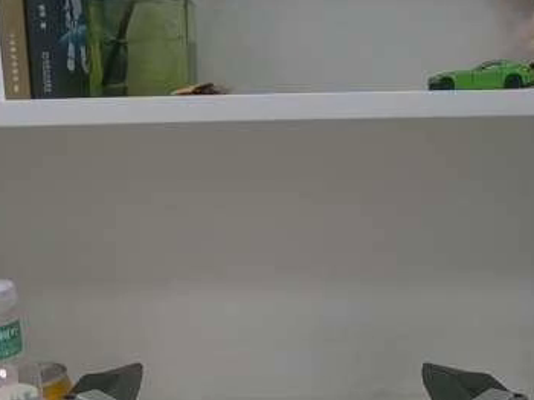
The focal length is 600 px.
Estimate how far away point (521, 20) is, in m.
0.63
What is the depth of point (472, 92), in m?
0.41
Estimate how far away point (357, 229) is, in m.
0.68
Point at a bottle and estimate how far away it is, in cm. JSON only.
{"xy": [144, 31], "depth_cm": 51.3}
